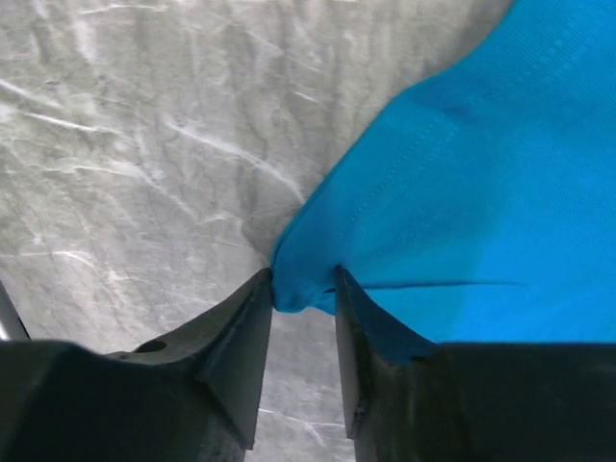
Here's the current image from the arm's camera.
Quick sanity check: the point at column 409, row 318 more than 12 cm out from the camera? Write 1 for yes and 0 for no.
1
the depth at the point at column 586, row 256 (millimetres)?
142 mm
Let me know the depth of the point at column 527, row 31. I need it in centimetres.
10 cm
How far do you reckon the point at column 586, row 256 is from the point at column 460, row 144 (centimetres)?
7 cm
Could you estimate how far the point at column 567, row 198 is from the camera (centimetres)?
13 cm
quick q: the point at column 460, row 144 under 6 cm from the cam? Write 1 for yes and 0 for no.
0
